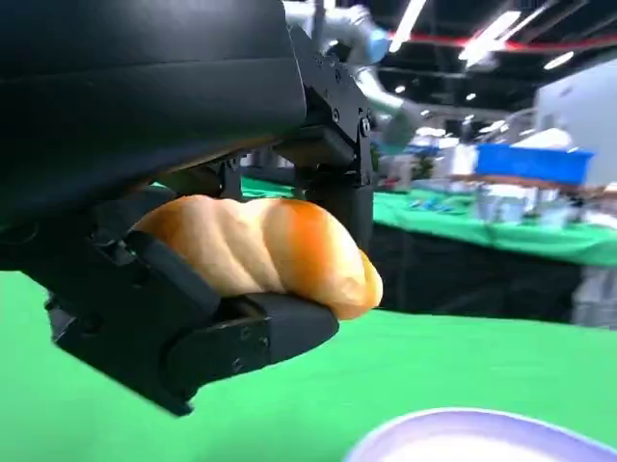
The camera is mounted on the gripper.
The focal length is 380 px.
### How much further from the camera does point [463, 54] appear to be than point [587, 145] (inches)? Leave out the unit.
153.9

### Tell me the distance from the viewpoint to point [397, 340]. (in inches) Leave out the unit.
16.0

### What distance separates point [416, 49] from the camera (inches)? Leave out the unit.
199.4

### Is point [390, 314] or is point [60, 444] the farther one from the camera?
point [390, 314]

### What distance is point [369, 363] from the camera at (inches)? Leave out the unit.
13.8

